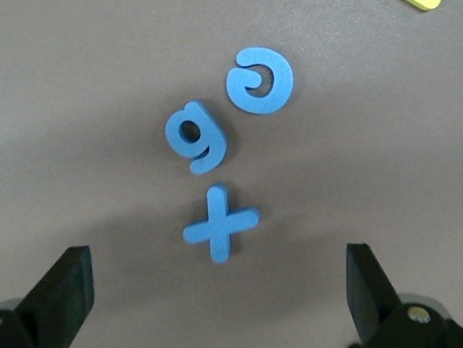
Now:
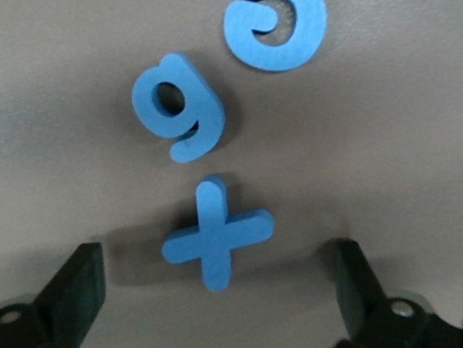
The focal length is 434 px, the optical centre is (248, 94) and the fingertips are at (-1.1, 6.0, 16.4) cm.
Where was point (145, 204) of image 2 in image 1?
[171, 202]
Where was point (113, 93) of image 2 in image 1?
[150, 127]
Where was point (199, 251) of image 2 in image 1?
[208, 235]
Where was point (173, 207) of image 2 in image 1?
[191, 204]
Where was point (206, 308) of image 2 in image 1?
[211, 273]
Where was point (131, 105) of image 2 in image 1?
[164, 136]
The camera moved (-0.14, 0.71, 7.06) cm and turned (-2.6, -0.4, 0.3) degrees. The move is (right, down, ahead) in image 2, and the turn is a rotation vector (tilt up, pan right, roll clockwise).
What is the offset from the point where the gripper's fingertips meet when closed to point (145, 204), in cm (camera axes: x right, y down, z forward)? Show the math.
Same point in image 1: (171, 202)
Lens distortion: small
With the camera's turn undone = (171, 202) rotated by (2.6, 0.4, -0.3) degrees = (175, 182)
Parallax in x = 175 - 145 = 30 px
Pixels from centre = 175 - 248 = -73 px
Depth = (focal length * move right - pixels from centre * move ahead) / parallax = (434 * (-0.14) - (-73) * 7.06) / 30 = (-60.76 - (-515.38)) / 30 = 454.62 / 30 = 15.2 cm
Right of the camera = (x - centre x) * depth / focal length = (145 - 248) * 15.2 / 434 = -3.6 cm
Down from the camera = (y - centre y) * depth / focal length = (204 - 94) * 15.2 / 434 = 3.9 cm
From the fingertips = (right, down, depth) - fingertips = (-3.6, 3.9, 15.2) - (-1.1, 6.0, 16.4) = (-2.5, -2.1, -1.2) cm
Between the fingers? no
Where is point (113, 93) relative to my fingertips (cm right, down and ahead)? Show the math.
Same point in image 1: (150, 127)
Lens distortion: small
With the camera's turn undone = (150, 127) rotated by (2.6, 0.4, -0.3) degrees = (154, 108)
Parallax in x = 154 - 113 = 41 px
Pixels from centre = 154 - 248 = -94 px
Depth = (focal length * move right - pixels from centre * move ahead) / parallax = (434 * (-0.14) - (-94) * 7.06) / 41 = (-60.76 - (-663.64)) / 41 = 602.88 / 41 = 14.7 cm
Right of the camera = (x - centre x) * depth / focal length = (113 - 248) * 14.7 / 434 = -4.6 cm
Down from the camera = (y - centre y) * depth / focal length = (93 - 94) * 14.7 / 434 = 0.0 cm
From the fingertips = (right, down, depth) - fingertips = (-4.6, 0.0, 14.7) - (-1.1, 6.0, 16.4) = (-3.5, -6.0, -1.7) cm
Between the fingers? no
